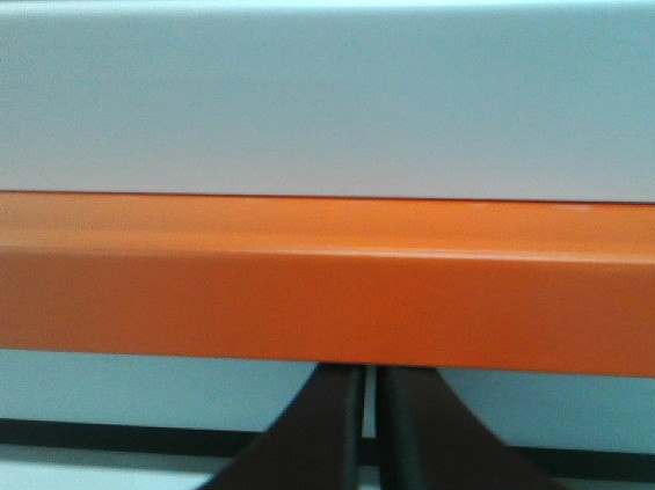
Question: Distance of the orange bar at pixel <522, 286> from the gripper fingertips, in inches? Just the number.
Answer: 2

